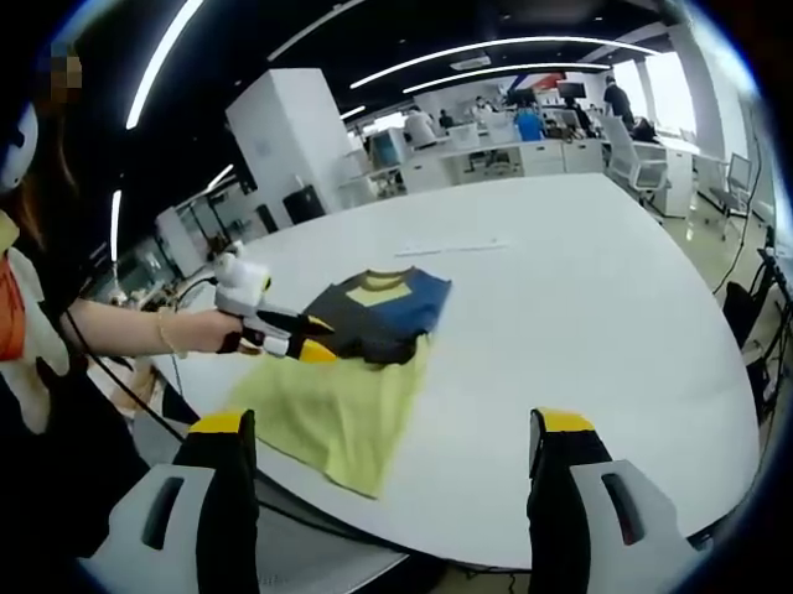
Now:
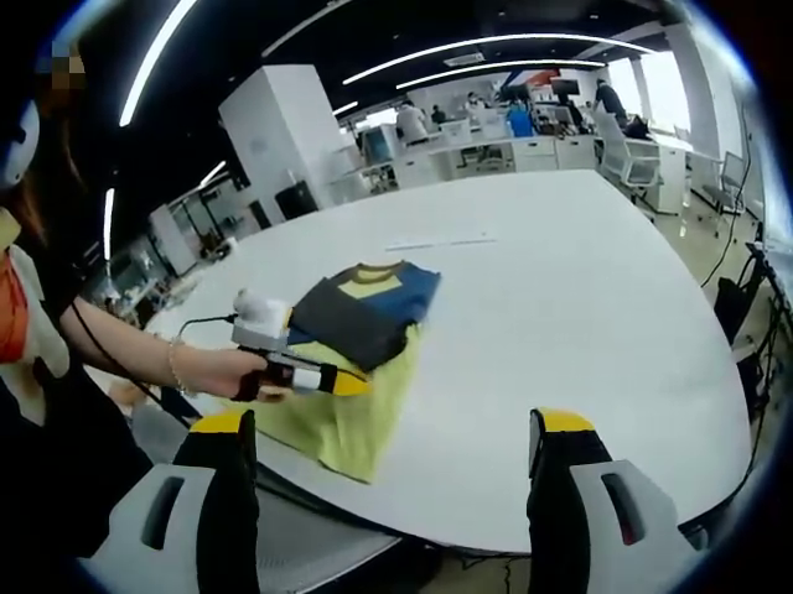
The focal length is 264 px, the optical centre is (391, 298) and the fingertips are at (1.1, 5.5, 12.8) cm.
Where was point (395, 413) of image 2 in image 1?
[403, 425]
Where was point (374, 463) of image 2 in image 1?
[382, 478]
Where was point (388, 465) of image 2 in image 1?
[395, 479]
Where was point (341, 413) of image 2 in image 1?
[348, 424]
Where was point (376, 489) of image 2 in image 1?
[383, 504]
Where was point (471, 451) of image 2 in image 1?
[479, 464]
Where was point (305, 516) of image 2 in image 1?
[312, 534]
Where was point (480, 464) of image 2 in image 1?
[487, 477]
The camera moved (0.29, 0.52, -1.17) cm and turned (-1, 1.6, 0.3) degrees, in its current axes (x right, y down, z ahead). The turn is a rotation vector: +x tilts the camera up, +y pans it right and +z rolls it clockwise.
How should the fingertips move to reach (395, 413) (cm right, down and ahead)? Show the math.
Match in image 1: (403, 425)
Lens distortion: small
Without the rotation = (403, 425) rotated by (1, -1.6, -0.3) degrees = (396, 419)
Shift in y = 419 - 413 = 6 px, too small to triangulate
Depth ≈ 30.9 cm
Right of the camera ≈ 0.6 cm
Down from the camera ≈ 14.5 cm
Offset = (right, down, depth) - fingertips = (0.6, 14.5, 30.9) - (1.1, 5.5, 12.8) = (-0.5, 9.0, 18.1) cm
Between the fingers? no
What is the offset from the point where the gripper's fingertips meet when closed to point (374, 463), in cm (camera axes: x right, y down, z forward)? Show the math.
Match in image 1: (382, 478)
Lens distortion: too large to triangulate
Depth ≈ 26.0 cm
Right of the camera ≈ -1.9 cm
Down from the camera ≈ 19.1 cm
Offset = (right, down, depth) - fingertips = (-1.9, 19.1, 26.0) - (1.1, 5.5, 12.8) = (-3.0, 13.6, 13.2) cm
Between the fingers? no
